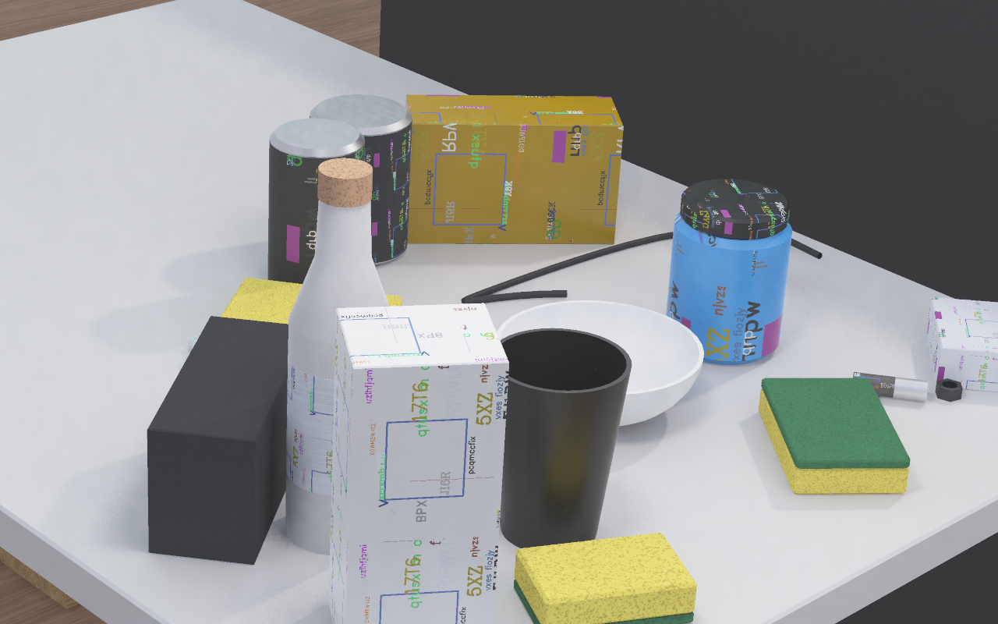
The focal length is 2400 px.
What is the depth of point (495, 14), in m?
2.364
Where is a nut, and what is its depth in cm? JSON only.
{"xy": [949, 390], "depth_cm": 161.1}
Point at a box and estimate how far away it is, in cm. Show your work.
Pixel: (513, 169)
Endpoints: (410, 169), (619, 169)
Span in the image = 619 - 410 = 209 px
Actual span ≈ 15.6 cm
Depth = focal length * actual span / span in the image = 2400 * 15.6 / 209 = 179.1 cm
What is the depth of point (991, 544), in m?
2.091
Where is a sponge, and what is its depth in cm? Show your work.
Pixel: (833, 436)
Endpoints: (769, 436), (897, 436)
Span in the image = 897 - 769 = 128 px
Actual span ≈ 8.2 cm
Depth = focal length * actual span / span in the image = 2400 * 8.2 / 128 = 153.8 cm
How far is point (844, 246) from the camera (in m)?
2.119
